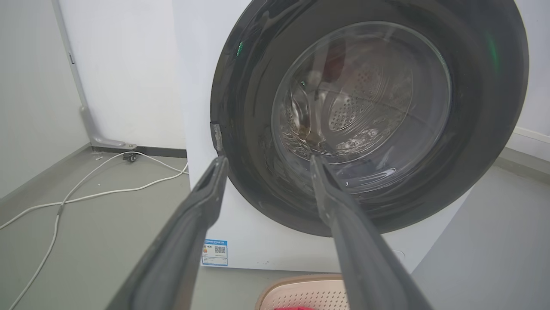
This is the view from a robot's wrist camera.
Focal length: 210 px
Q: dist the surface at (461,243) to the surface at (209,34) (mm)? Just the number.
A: 1048
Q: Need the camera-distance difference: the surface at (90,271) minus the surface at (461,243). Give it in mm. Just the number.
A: -177
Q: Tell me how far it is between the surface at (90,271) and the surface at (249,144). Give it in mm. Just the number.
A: 634
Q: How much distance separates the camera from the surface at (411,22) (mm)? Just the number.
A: 289
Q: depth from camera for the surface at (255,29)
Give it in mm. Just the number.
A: 288
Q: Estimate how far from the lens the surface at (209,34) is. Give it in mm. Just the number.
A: 310
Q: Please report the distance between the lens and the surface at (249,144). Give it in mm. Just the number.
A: 374
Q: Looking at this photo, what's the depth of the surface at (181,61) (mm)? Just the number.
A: 329
